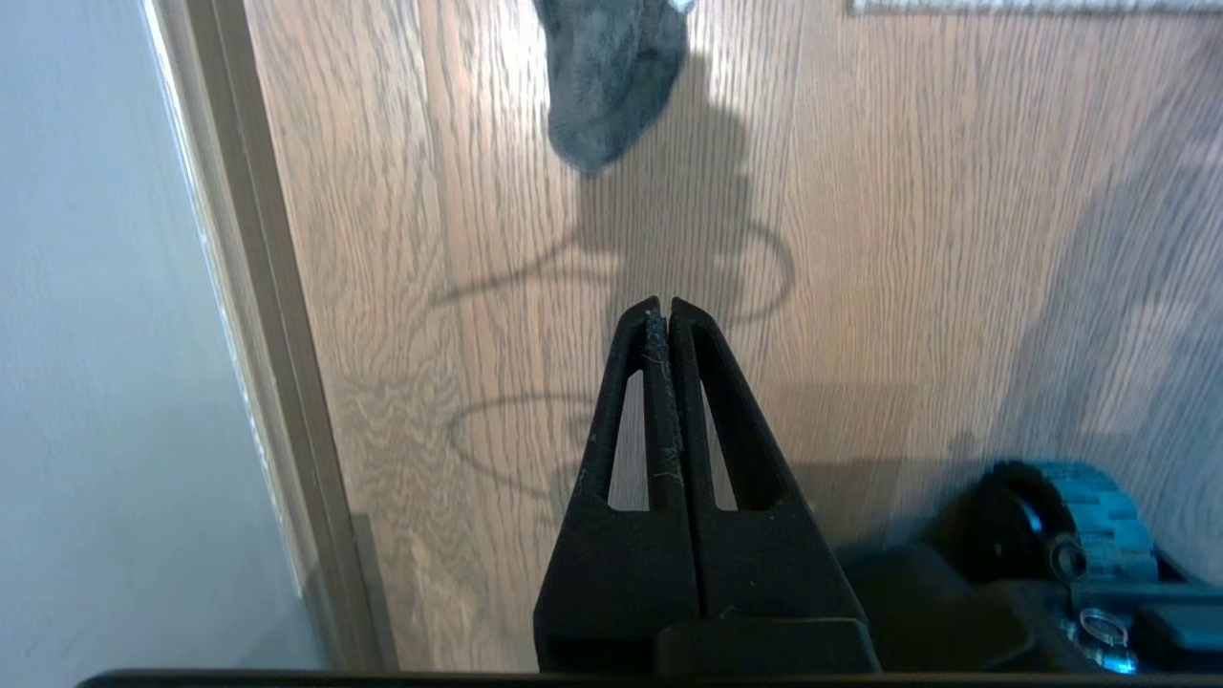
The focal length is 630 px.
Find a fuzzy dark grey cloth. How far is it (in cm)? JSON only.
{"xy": [617, 39], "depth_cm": 37.1}
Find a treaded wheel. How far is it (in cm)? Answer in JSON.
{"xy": [1046, 505], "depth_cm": 45.8}
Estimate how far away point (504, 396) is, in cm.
53.0
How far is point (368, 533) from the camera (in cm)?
58.8
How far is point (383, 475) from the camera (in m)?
0.562
